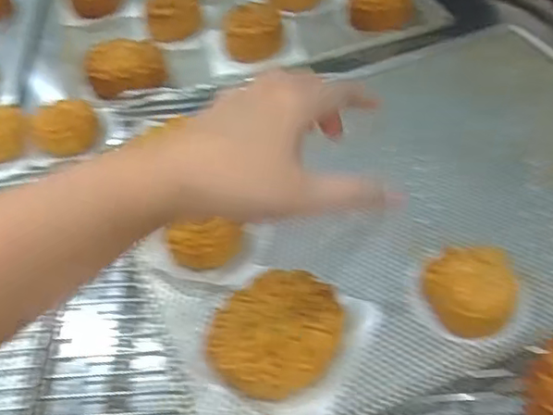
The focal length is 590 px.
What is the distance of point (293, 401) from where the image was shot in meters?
0.349

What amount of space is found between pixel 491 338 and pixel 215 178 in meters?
0.212

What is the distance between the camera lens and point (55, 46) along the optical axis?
72.6 centimetres

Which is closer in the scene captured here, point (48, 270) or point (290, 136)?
point (48, 270)

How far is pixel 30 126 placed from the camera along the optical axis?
0.533 m

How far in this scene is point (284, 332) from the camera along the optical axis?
35.0 cm

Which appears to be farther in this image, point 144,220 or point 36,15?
point 36,15

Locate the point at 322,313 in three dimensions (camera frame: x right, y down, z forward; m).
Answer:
(0.029, 0.067, 0.366)

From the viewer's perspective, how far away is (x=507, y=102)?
0.539 metres

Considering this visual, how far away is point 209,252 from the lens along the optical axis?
41.5 cm

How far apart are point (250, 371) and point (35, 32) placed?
22.64 inches

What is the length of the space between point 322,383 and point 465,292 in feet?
0.361

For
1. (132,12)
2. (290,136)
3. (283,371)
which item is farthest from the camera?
(132,12)

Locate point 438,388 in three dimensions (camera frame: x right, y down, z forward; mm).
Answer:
(98, 109, 350)

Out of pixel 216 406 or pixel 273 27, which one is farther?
pixel 273 27

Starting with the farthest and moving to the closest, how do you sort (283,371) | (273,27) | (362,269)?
(273,27) → (362,269) → (283,371)

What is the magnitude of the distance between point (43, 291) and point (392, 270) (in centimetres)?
24.9

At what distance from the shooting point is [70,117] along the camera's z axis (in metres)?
0.547

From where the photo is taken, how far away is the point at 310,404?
34.6 cm

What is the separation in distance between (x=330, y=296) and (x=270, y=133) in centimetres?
13.1

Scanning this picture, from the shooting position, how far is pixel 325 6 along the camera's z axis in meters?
0.744

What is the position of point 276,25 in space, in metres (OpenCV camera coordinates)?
(-0.001, -0.204, 0.674)

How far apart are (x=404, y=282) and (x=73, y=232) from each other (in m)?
0.244
